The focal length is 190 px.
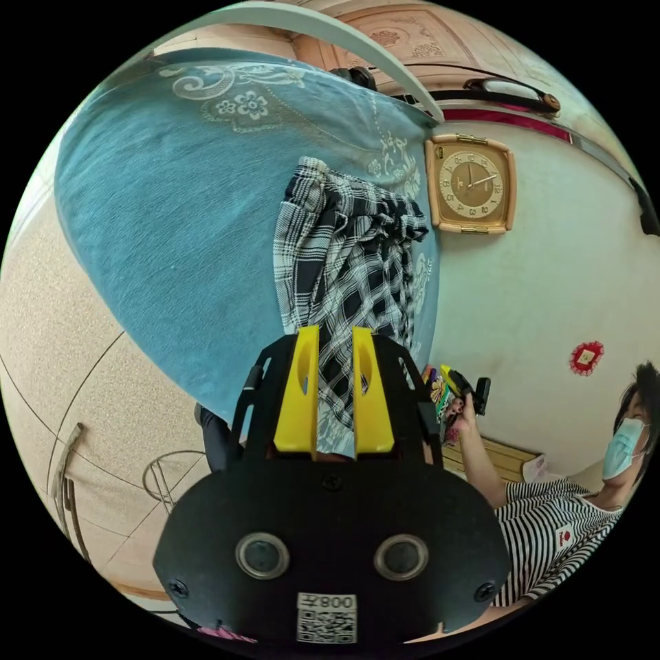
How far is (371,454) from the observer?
0.062m

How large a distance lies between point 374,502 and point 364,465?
0.012 meters

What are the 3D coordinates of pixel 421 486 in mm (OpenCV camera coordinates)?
(26, 45, 44)

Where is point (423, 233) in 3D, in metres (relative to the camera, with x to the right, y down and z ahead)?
(0.283, -0.322, 0.518)

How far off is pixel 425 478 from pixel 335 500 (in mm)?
28

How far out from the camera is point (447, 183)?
647 mm

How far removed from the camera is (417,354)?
110.7 centimetres

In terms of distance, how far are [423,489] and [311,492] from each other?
3.4cm

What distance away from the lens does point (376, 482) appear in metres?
0.047

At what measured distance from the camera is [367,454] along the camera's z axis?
6.2 cm

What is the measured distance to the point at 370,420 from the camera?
70mm

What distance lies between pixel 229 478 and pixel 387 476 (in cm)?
4.8

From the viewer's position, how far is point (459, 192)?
2.143 feet

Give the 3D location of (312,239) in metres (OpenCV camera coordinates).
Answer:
(-0.031, -0.143, 0.265)

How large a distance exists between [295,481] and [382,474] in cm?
2.6

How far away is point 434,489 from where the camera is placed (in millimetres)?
43

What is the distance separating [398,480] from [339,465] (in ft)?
0.061

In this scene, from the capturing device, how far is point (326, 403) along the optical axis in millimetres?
446
